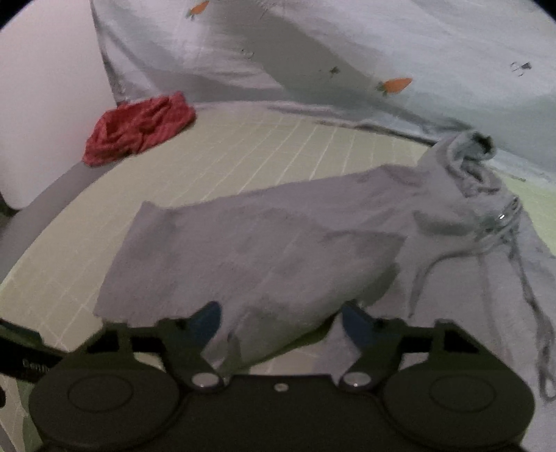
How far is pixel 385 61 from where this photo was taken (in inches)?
14.26

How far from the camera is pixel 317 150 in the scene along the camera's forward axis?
40.4 cm

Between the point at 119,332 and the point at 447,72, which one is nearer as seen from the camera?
the point at 119,332

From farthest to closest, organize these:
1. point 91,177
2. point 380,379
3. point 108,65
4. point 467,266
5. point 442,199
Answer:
point 108,65
point 91,177
point 442,199
point 467,266
point 380,379

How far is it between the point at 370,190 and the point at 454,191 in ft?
0.430

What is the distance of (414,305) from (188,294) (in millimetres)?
192

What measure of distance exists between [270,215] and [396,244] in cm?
14.5

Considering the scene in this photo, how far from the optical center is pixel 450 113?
37.9 cm

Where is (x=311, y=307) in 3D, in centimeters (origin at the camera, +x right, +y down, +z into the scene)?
(1.8, 4.7, 17.7)

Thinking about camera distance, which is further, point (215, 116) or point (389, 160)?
point (215, 116)

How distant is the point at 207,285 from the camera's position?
0.723 ft

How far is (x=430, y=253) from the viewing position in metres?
0.225

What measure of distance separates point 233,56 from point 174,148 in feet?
0.876

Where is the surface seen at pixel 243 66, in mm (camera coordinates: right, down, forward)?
(-96, -399, 491)

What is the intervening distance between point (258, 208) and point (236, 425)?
0.879ft

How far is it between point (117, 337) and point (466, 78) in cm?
56.5

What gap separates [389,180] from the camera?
31.7cm

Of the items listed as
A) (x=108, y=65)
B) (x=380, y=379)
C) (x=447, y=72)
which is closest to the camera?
(x=380, y=379)

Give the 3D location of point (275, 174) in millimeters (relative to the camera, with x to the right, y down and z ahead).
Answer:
(-14, -91, 352)

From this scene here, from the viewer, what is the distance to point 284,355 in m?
0.176

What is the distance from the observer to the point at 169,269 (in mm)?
232

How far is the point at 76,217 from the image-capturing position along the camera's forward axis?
0.295 metres
